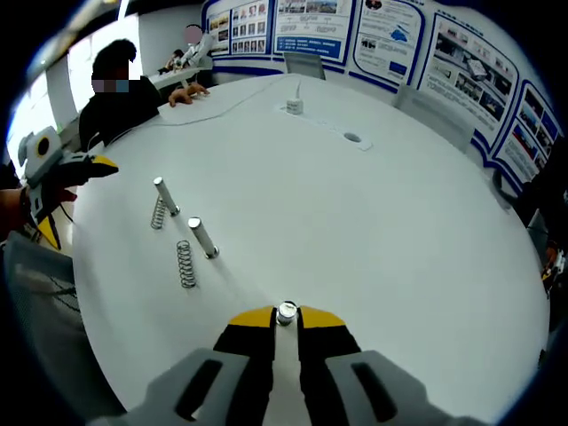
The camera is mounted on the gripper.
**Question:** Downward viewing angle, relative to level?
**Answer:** about 51 deg

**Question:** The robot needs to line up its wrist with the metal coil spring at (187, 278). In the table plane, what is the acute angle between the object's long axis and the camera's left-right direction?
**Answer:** about 67 deg

